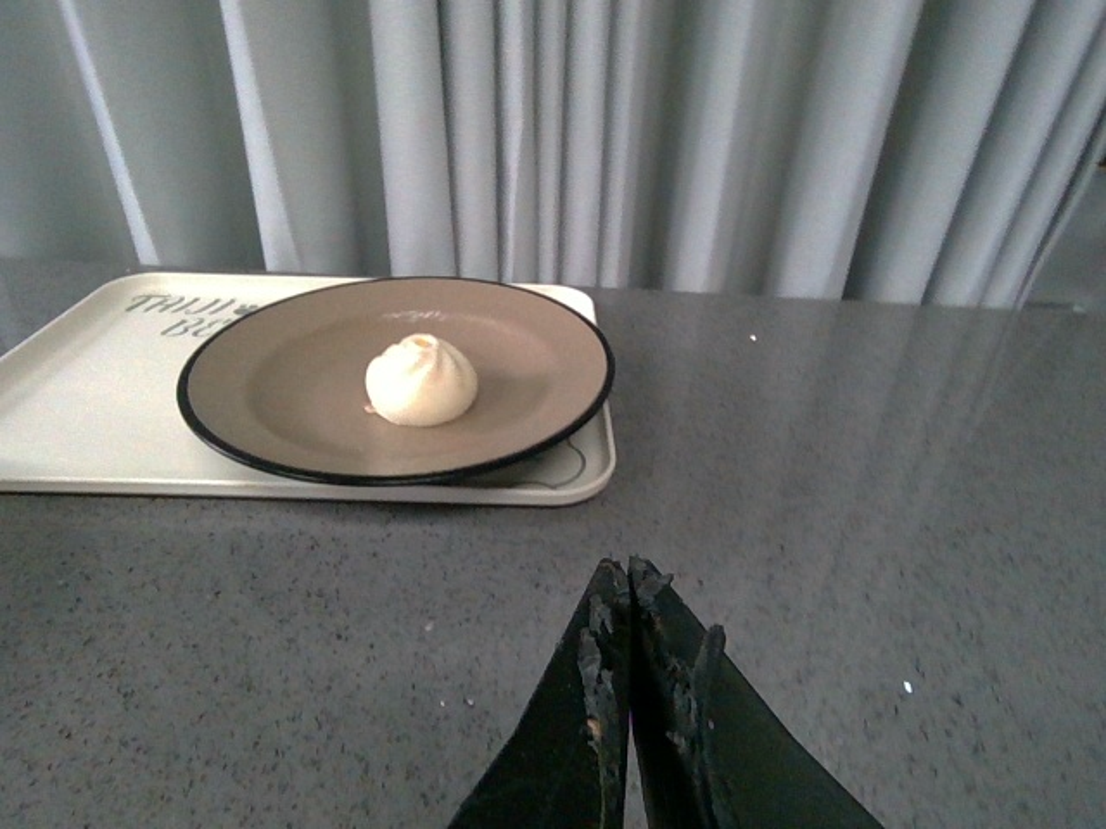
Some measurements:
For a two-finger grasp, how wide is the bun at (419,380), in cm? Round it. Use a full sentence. Width-wise, the bun at (419,380) comes in at 6 cm.
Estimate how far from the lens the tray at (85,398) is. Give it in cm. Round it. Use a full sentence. The depth of the tray at (85,398) is 43 cm.
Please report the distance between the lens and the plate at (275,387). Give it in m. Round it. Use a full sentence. The distance between the lens and the plate at (275,387) is 0.38 m.
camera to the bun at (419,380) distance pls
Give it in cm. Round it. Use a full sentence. The z-distance from the camera to the bun at (419,380) is 35 cm.
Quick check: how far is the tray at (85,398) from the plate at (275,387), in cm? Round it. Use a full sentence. A straight line from the tray at (85,398) to the plate at (275,387) would be 15 cm long.
